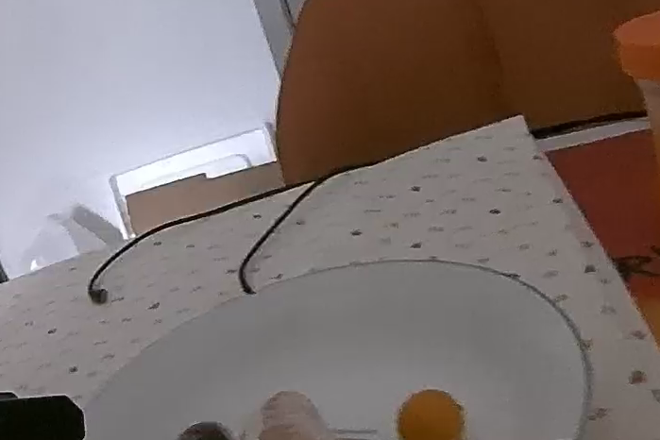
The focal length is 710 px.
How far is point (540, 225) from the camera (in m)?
0.39
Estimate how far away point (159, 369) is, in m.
0.30
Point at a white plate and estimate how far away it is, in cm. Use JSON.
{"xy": [355, 337], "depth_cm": 31.1}
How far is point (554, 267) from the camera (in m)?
0.34
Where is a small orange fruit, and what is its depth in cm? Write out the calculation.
Pixel: (429, 423)
Edges: (397, 425), (463, 425)
Span in pixels = 463 - 397 = 66 px
True span ≈ 2.3 cm
Distance = focal length × true span / span in pixels = 710 × 2.3 / 66 = 24.7 cm
